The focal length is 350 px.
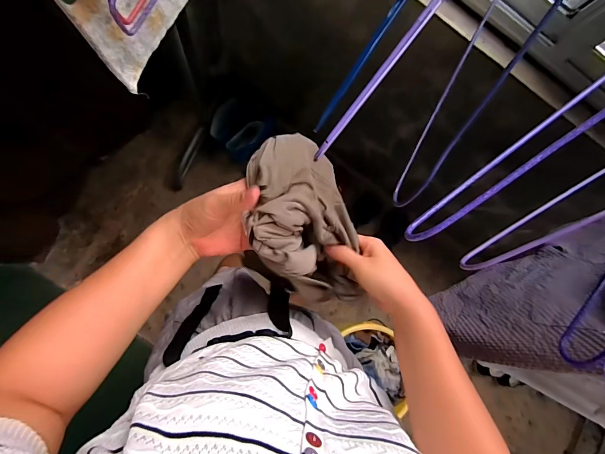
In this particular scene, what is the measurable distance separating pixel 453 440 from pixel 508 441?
1.583 m

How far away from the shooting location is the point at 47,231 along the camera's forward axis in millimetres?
1245

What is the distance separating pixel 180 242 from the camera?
36.2cm

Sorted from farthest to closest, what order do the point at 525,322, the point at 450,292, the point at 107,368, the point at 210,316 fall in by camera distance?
the point at 450,292 → the point at 210,316 → the point at 525,322 → the point at 107,368

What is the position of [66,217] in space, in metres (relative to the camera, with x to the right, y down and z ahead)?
(-0.857, -0.034, 1.273)

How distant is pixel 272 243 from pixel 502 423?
1.734m

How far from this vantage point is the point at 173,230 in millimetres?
358

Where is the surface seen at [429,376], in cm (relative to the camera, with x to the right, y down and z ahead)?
(14.1, 16.6, 39.2)

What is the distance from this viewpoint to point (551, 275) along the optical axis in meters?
0.551

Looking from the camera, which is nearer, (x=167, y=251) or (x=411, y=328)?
(x=167, y=251)

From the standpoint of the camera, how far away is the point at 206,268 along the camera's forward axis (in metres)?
1.396

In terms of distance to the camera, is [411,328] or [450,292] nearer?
[411,328]

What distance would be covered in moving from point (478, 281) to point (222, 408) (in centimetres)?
55.1

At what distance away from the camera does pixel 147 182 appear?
1.331 m

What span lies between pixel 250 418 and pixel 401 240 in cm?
127.7

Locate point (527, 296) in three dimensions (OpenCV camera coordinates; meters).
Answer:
(0.315, 0.097, 0.492)

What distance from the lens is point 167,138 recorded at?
1390 millimetres

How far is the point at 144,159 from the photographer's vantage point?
1.303 m

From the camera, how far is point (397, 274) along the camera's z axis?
0.418 meters

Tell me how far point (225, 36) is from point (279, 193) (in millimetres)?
1012

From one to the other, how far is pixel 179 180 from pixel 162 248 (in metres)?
1.023

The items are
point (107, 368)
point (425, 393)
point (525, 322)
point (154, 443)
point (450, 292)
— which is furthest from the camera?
point (450, 292)

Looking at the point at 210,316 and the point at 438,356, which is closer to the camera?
the point at 438,356
